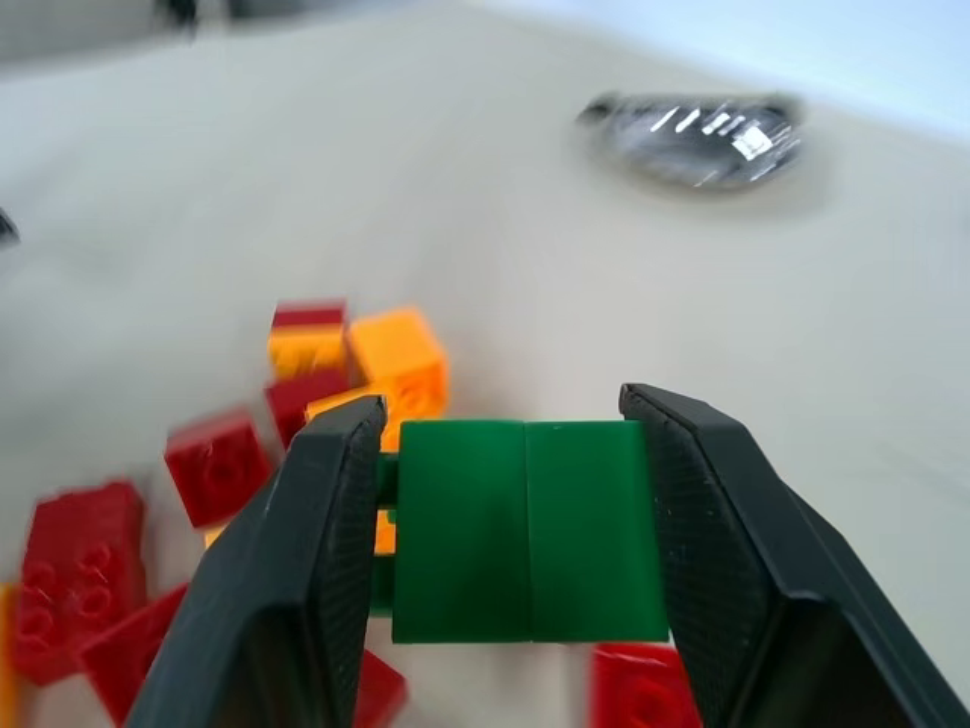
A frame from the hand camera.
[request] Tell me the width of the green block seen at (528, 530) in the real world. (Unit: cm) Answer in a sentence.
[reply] A gripper closing on the green block seen at (528, 530) needs an opening of about 3.7 cm.
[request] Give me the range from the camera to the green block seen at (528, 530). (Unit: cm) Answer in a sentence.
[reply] The depth of the green block seen at (528, 530) is 8.5 cm.
